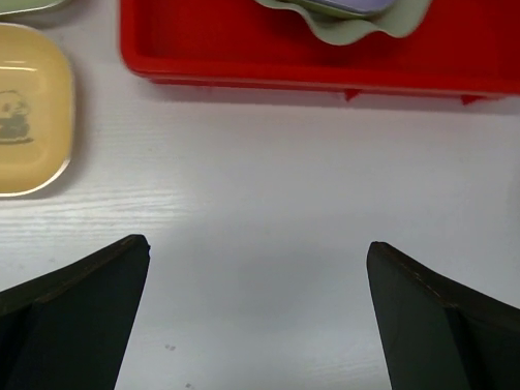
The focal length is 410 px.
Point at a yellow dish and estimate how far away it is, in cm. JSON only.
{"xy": [6, 78], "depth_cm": 35.7}
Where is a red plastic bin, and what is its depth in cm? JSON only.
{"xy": [489, 39], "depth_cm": 48.0}
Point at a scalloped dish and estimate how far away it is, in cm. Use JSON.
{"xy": [401, 19], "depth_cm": 39.2}
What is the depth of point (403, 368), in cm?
10.7
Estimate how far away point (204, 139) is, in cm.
39.7
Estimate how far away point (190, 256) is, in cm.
38.8
